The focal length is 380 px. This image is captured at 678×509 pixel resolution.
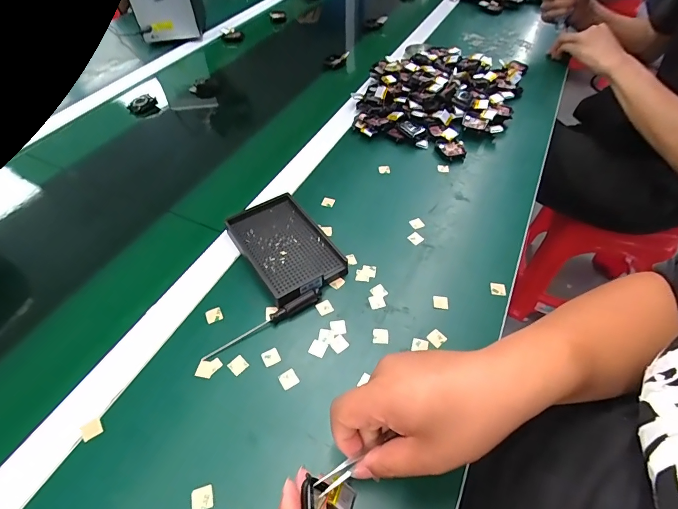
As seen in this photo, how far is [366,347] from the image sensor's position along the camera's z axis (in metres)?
0.37

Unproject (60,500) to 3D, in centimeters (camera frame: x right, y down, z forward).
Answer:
(-21.8, 19.3, 29.4)

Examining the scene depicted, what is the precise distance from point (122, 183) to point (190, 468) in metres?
1.25

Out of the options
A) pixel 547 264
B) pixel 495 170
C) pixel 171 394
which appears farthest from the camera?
pixel 547 264

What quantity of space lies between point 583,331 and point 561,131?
0.68 metres

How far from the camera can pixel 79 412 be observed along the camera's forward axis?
1.092 feet

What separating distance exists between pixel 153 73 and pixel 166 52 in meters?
0.06

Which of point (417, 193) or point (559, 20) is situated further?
point (559, 20)

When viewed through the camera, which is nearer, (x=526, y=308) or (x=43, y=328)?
(x=43, y=328)

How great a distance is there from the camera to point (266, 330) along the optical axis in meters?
0.39

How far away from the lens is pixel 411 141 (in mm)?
583

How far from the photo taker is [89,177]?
4.109ft

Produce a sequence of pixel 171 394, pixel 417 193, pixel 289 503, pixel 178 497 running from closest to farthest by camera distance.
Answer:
pixel 289 503
pixel 178 497
pixel 171 394
pixel 417 193

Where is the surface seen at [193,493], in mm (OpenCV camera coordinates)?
(-113, 187, 293)

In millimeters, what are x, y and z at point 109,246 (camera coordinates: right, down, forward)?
(-823, -30, 1348)

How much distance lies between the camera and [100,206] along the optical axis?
1300mm

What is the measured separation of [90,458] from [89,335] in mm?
572

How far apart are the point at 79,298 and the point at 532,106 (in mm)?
953

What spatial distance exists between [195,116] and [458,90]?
883mm

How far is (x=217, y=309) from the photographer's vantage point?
0.40m

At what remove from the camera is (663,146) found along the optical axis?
0.60 metres

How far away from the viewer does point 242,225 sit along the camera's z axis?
45.0cm

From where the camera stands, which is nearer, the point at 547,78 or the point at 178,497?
the point at 178,497
